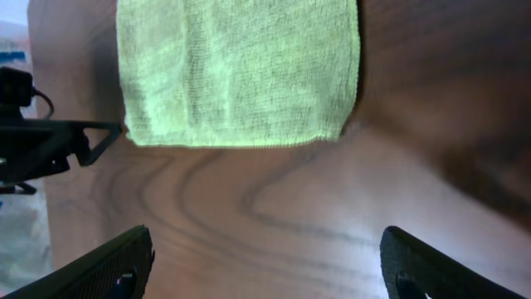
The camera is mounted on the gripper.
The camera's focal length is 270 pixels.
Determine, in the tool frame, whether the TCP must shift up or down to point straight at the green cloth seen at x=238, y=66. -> Up.
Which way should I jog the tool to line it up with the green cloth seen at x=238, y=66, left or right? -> Left.
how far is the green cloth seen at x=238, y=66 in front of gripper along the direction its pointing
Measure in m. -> 0.120 m.
